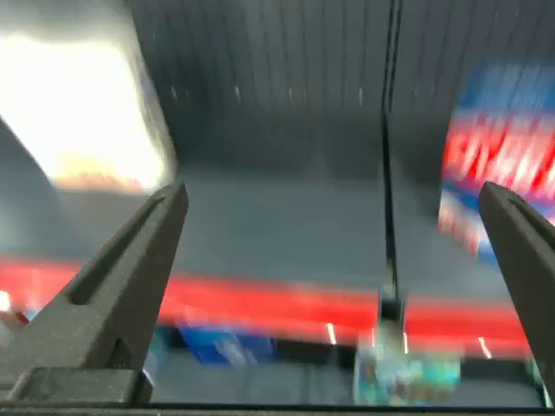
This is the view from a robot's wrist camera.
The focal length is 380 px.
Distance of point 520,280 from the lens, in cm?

9.7

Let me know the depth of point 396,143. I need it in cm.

44.8

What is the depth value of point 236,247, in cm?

35.5

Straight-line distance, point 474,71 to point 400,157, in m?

0.160

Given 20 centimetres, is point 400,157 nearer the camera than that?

No

